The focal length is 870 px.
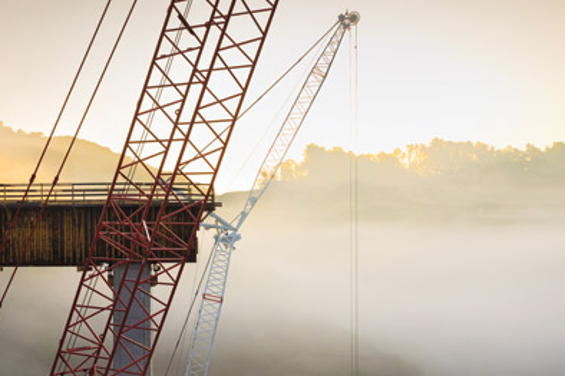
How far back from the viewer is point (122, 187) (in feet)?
94.2

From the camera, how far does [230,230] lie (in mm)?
59961

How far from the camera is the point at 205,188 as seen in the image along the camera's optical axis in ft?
90.4

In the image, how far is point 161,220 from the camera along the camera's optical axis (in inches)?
1038

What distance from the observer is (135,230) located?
2648 cm

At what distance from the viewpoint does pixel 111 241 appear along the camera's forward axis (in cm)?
2667

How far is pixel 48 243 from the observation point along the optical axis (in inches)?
1159

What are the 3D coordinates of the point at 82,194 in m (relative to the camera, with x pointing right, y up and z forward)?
(-7.02, -0.22, 30.00)

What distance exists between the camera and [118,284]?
28.8 m

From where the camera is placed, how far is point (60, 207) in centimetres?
2953

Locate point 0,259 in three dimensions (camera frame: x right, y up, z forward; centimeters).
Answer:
(-978, -243, 2918)
